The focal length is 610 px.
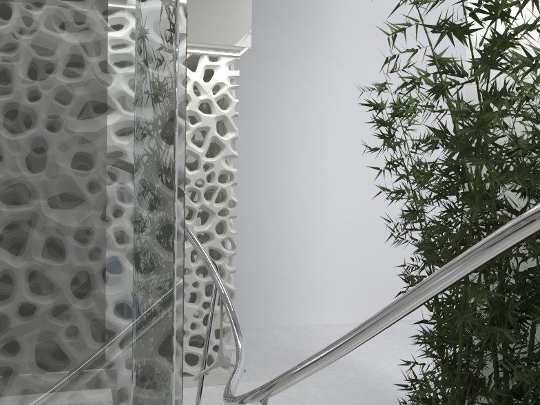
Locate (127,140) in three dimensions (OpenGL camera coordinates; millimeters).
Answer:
(-220, 96, -947)

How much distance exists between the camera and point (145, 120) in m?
0.95

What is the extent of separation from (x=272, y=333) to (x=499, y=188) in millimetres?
4645

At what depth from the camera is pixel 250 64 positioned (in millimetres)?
8151

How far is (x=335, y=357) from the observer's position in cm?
216

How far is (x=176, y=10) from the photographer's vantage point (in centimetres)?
97

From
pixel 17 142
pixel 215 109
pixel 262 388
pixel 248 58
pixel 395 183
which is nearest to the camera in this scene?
pixel 17 142

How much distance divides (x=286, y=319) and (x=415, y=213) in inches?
177

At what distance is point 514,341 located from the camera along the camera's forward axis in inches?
121

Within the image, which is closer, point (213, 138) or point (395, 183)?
point (213, 138)

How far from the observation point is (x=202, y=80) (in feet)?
18.7

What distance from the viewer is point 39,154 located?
0.91 metres

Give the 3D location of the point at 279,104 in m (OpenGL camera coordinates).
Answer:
(0.14, 1.33, -8.28)

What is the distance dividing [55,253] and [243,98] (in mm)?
7361

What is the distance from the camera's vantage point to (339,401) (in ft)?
17.7

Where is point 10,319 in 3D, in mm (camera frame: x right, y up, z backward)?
(-384, -174, -902)

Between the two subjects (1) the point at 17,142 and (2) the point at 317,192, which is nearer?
(1) the point at 17,142

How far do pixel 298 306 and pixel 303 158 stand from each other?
2046 millimetres

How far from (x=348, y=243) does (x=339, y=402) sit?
3.52 metres

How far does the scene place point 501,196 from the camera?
469 centimetres

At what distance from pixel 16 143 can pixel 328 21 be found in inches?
316

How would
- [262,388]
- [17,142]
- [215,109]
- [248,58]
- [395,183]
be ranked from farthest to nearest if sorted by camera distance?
[395,183] > [248,58] > [215,109] > [262,388] > [17,142]

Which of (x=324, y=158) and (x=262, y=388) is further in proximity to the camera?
(x=324, y=158)
